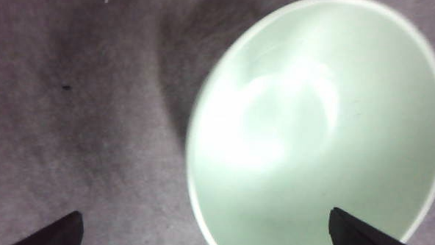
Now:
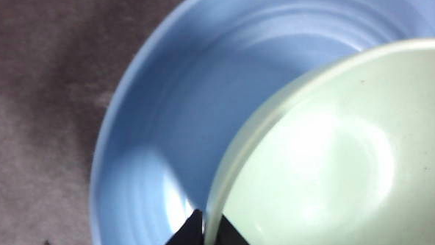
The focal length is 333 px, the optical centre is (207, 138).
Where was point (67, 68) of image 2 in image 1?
out of view
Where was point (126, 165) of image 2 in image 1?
out of view
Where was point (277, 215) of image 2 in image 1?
out of view
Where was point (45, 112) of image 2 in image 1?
out of view
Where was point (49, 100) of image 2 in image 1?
out of view
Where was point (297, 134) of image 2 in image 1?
out of view
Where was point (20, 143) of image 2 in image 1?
out of view
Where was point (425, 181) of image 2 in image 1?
out of view
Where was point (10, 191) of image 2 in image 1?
out of view
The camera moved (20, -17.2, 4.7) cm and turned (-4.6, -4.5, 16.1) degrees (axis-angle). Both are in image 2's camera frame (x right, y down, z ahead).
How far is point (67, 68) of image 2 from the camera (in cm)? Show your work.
In image 1: out of view, so can't triangulate
Depth by eye ~ 13.8 cm
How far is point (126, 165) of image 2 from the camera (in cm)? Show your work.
In image 1: out of view, so can't triangulate
Depth by eye ~ 13.6 cm
